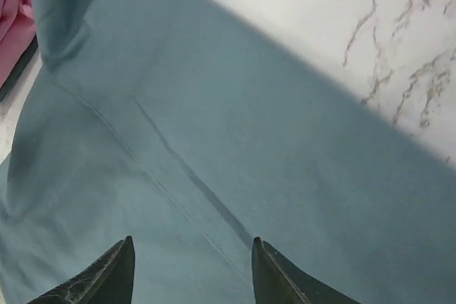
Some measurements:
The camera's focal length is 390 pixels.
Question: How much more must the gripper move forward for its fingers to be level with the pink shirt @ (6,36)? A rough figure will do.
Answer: The pink shirt @ (6,36) lies ahead of the gripper tips, along the gripper axis, by 31 cm.

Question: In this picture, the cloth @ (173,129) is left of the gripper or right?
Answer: For alignment with the cloth @ (173,129), the direction of travel is left.

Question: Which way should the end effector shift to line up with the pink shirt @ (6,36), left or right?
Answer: For alignment with the pink shirt @ (6,36), the direction of travel is left.

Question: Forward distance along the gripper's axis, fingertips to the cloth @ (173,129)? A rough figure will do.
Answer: Along where the gripper points, the separation between its tips and the cloth @ (173,129) is 13 cm.

